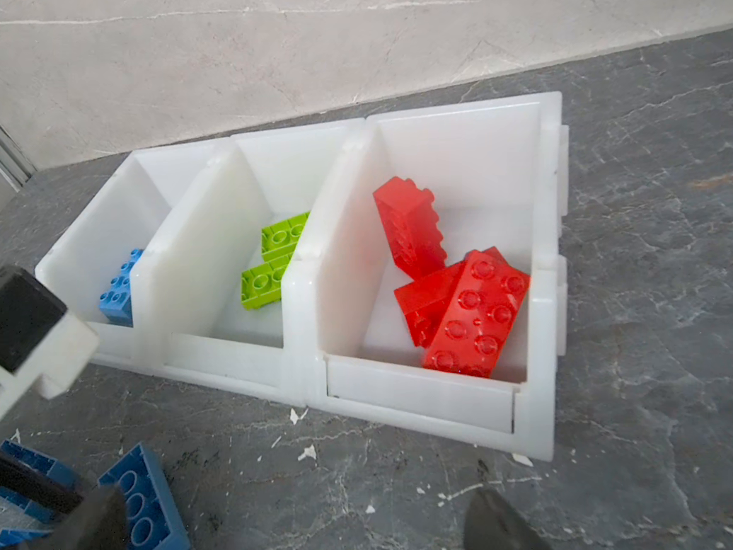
Question: If the studded blue brick near (158, 539) tows the lime green brick near (281, 235) behind it, which way is the pair heading in the image, left or right?
Answer: Left.

Question: If the lime green brick near (281, 235) were nudged slightly to the right from the camera's view, would the lime green brick near (281, 235) and the studded blue brick near (158, 539) end up further apart or closer together?
Answer: Further apart.

Question: If they were exactly equal in size, which would fill more of the frame: the studded blue brick near (158, 539) or the lime green brick near (281, 235)?
Answer: The studded blue brick.

Question: If the lime green brick near (281, 235) and the studded blue brick near (158, 539) were towed in a line straight toward the camera, would the studded blue brick near (158, 539) be in front?
Answer: Yes.

